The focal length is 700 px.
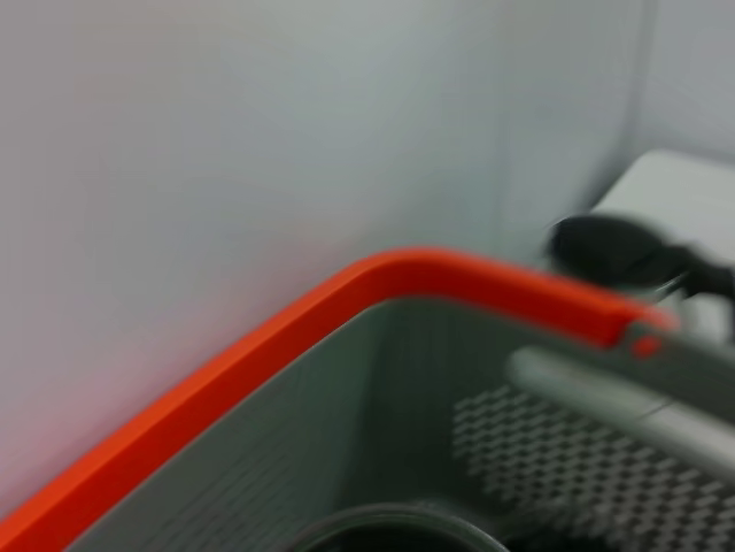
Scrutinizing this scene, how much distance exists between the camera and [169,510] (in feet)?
0.920

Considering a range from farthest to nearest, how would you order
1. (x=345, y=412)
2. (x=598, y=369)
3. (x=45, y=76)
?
(x=345, y=412)
(x=598, y=369)
(x=45, y=76)

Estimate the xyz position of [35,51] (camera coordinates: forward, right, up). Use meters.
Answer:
(0.219, -0.101, 0.071)

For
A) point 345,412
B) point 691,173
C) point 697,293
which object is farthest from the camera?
point 691,173

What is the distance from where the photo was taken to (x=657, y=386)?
0.297 m

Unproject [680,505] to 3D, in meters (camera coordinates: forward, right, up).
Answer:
(0.329, 0.149, -0.105)

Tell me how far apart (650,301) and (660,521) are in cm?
14.4

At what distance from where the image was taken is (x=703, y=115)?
734mm

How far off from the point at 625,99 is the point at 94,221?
0.618 meters

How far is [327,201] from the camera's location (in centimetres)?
36.0

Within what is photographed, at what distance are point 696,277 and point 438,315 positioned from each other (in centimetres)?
17.6

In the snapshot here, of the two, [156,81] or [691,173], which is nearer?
[156,81]

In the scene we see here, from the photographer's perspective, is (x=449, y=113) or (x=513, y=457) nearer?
(x=513, y=457)

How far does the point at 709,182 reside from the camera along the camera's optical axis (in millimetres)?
689

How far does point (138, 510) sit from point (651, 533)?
0.243 m

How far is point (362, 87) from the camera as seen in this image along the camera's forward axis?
0.357m

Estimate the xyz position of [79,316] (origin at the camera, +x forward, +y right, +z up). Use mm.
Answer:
(259, -103, -13)

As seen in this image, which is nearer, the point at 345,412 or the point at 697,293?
the point at 345,412

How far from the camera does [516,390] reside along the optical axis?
1.158ft

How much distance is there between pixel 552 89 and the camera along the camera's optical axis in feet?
1.884

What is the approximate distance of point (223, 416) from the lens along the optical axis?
0.942 feet

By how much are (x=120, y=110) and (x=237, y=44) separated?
6.0cm

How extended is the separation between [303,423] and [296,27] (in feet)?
0.591
